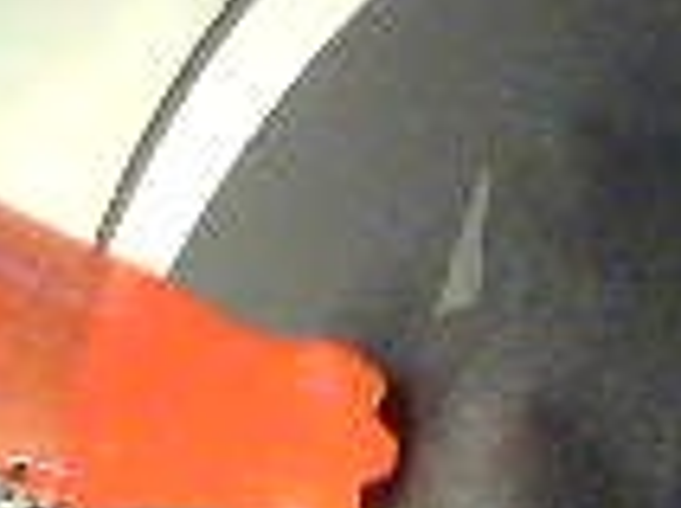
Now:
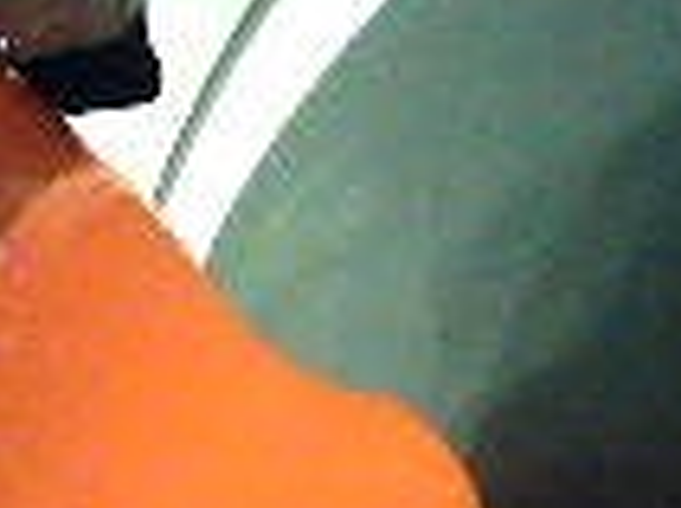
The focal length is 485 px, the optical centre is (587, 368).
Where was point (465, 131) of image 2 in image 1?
[266, 299]
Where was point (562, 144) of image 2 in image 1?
[307, 308]
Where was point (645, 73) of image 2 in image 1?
[346, 251]
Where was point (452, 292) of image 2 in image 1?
hidden
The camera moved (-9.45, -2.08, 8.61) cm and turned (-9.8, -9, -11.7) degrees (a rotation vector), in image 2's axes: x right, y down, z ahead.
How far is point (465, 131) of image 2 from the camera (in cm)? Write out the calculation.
In image 1: (266, 299)
Lens distortion: too large to triangulate
Depth by eye ≈ 22.5 cm
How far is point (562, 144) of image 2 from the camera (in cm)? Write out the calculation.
In image 1: (307, 308)
Lens distortion: too large to triangulate
Depth by eye ≈ 17.4 cm
